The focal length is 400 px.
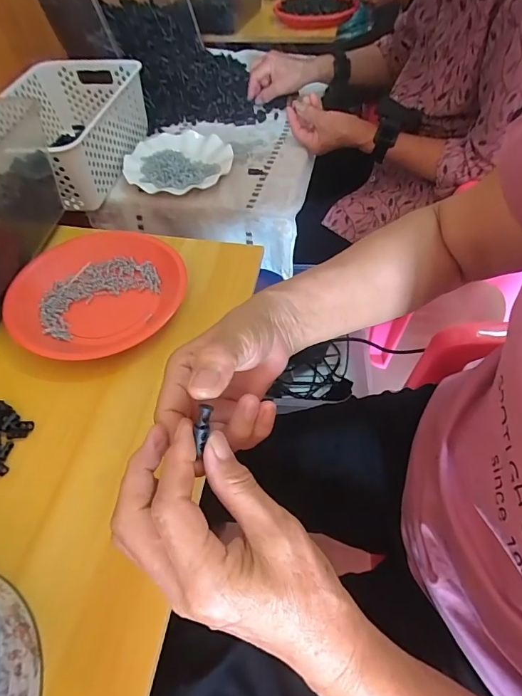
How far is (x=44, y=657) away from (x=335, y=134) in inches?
29.78

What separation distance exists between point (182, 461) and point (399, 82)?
77.0 centimetres

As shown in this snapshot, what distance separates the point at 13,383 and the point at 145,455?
0.26 metres

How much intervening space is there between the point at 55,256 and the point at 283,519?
43.6 cm

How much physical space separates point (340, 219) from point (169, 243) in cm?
36.8

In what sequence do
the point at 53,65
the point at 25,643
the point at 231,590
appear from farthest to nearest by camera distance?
1. the point at 53,65
2. the point at 25,643
3. the point at 231,590

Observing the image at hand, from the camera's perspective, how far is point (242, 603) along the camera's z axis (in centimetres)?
18.2

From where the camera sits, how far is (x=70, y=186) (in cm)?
60.5

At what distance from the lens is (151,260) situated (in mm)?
498

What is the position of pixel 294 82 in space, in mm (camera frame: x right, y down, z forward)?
(67, -534, 806)

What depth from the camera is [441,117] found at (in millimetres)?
652

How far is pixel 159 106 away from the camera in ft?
2.63

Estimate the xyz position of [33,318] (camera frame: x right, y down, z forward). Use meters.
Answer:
(-0.252, -0.033, 0.443)

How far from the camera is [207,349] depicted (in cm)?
23.1

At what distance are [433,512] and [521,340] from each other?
0.665 feet

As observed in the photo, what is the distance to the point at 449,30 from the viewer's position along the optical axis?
0.57 metres

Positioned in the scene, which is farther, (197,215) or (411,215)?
(197,215)

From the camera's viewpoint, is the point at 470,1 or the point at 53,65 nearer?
the point at 470,1

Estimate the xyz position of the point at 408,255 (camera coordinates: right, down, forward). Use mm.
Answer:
(134, -84, 364)

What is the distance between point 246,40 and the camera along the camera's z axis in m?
1.14

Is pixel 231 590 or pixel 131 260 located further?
pixel 131 260

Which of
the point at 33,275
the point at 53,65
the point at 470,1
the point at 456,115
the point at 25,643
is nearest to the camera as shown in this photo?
the point at 25,643

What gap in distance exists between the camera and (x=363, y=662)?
19.8 cm
